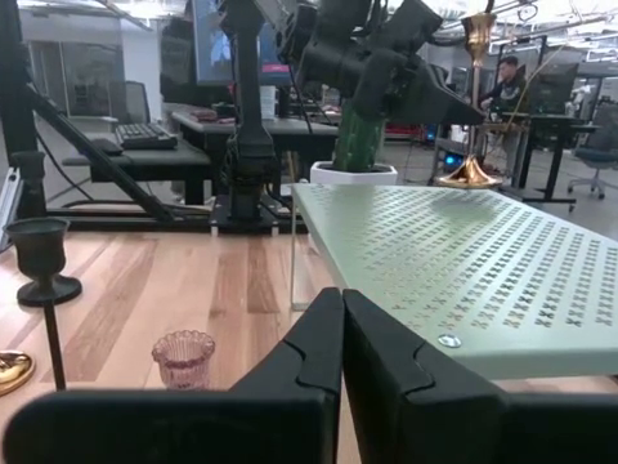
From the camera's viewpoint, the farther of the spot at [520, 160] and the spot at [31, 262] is the spot at [520, 160].
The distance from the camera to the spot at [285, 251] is 670 millimeters.
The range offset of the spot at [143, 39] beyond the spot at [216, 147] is 2737 millimeters.
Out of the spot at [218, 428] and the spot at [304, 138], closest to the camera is the spot at [218, 428].
